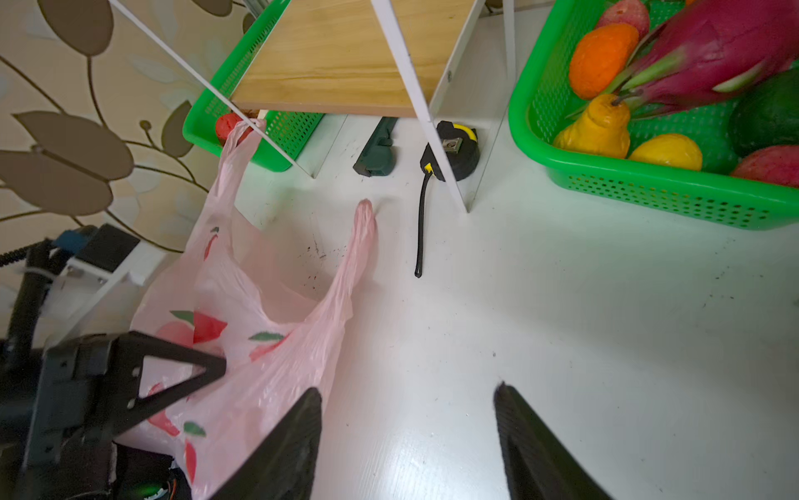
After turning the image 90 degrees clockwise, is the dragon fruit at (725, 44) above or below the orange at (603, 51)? below
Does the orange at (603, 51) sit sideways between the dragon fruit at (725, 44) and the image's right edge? no
